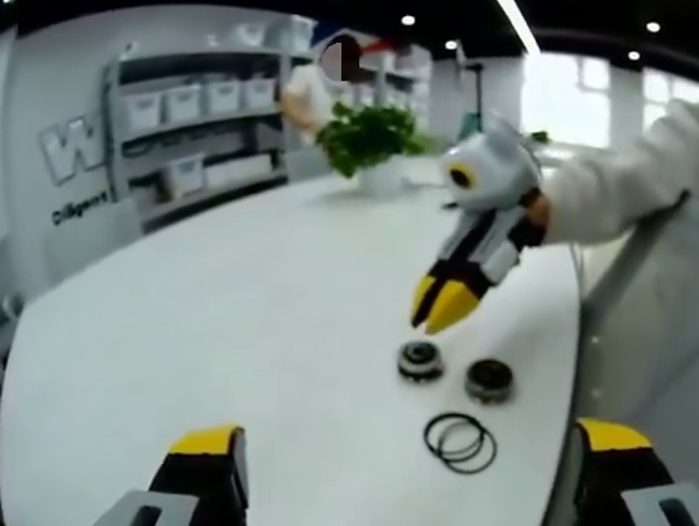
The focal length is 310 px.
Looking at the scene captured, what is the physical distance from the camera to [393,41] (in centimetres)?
361.7

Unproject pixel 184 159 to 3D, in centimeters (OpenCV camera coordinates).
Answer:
(-127.7, -78.4, 206.5)

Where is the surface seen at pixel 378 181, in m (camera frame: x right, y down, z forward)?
(0.086, -0.252, 0.950)

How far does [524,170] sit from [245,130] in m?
2.997

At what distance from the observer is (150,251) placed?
768mm

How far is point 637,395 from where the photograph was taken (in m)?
0.155

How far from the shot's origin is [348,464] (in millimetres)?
190

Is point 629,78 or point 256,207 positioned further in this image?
point 629,78

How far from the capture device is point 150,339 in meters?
0.365

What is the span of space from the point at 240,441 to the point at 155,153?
2785 mm

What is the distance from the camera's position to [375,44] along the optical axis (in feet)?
11.432

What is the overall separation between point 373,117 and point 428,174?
0.519 m

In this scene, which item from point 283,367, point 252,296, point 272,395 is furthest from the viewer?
point 252,296

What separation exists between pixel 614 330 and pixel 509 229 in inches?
7.07

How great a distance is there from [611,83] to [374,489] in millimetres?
5608

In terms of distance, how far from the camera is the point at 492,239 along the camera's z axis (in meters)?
0.244

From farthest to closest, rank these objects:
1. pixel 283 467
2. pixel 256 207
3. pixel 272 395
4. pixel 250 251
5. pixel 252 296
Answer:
1. pixel 256 207
2. pixel 250 251
3. pixel 252 296
4. pixel 272 395
5. pixel 283 467

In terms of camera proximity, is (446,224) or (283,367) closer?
(283,367)

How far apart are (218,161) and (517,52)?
187.11 inches

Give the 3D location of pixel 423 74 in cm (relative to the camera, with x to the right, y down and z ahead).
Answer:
(98.2, -287.1, 403.2)

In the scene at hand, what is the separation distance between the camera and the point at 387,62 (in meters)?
3.270

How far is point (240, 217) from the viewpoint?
944mm
